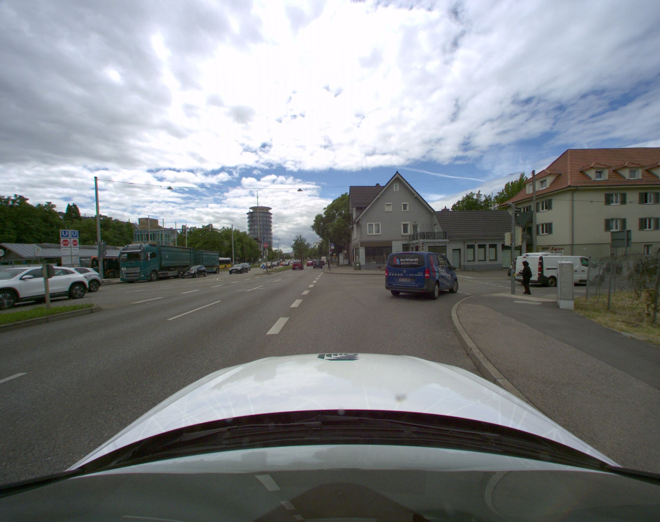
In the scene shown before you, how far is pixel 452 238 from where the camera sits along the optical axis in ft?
88.9

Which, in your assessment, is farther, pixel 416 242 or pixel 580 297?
pixel 416 242

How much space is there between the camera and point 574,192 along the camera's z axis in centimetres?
2731

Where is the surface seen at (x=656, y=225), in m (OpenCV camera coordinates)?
(36.09, -3.71, 27.66)

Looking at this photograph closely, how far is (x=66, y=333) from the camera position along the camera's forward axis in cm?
542

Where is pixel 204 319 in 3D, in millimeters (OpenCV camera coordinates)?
(-3467, 1577, 6597)

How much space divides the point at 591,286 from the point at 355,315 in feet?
26.9

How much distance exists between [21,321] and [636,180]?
47.4 m

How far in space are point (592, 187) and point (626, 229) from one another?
6.27m

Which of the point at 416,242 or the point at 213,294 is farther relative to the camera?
the point at 416,242

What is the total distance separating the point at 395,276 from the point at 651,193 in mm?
38610

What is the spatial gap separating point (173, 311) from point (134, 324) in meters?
1.62

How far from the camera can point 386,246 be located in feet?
103

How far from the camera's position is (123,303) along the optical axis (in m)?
9.25

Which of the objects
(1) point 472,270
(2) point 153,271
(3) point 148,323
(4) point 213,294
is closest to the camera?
(3) point 148,323

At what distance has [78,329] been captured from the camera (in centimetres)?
571

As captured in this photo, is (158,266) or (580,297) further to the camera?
(158,266)

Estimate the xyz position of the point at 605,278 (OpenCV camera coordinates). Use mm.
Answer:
(7675, 544, 7005)

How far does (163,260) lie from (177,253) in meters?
2.53

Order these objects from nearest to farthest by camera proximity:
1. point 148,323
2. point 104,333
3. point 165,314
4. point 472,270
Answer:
point 104,333
point 148,323
point 165,314
point 472,270

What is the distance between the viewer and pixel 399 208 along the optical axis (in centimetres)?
3130

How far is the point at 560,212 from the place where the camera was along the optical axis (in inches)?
1130

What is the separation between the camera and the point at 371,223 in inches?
1232
